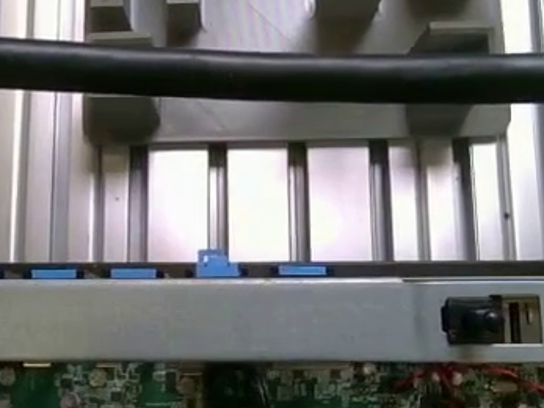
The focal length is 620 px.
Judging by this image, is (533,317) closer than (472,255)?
Yes

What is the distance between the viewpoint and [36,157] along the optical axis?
0.972 feet

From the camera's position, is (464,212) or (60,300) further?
(464,212)

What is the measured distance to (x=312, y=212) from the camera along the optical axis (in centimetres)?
30.5

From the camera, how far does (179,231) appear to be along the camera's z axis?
296 mm

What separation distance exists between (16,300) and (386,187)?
22.1cm

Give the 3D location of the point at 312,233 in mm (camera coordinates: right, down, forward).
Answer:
(19, 14, 303)

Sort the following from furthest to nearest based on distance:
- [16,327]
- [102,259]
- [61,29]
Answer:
[61,29]
[102,259]
[16,327]

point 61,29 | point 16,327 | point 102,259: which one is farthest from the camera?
point 61,29

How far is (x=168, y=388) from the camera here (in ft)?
0.874

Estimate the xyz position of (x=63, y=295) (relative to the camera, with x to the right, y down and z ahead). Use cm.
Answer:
(-4.3, 1.9, 12.1)

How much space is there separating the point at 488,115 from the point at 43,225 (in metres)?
0.223

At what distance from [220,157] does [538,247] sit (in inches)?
6.20

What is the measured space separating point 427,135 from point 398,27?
5.6 cm

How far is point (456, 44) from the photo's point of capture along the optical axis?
28.7cm

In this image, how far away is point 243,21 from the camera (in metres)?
0.313

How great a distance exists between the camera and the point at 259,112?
0.308 m

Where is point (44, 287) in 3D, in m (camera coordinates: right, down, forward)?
(-0.047, 0.017, 0.122)

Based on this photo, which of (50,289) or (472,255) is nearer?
(50,289)

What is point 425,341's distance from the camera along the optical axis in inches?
5.02

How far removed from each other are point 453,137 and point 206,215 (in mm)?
127

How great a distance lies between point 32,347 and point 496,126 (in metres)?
0.261

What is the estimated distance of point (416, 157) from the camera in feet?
1.036
